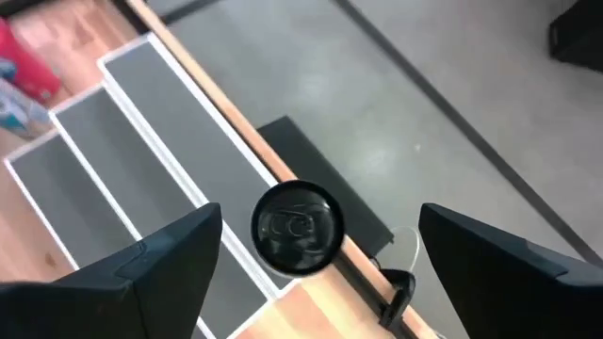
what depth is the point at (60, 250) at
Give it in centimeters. 39.4 centimeters.
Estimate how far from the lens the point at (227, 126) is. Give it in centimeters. 35.3 centimeters.
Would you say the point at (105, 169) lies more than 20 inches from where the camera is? No.
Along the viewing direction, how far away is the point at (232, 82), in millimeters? 1453 millimeters.
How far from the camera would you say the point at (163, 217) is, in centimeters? 35.0 centimeters.
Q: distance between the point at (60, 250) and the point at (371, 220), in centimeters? 63.6 centimeters.
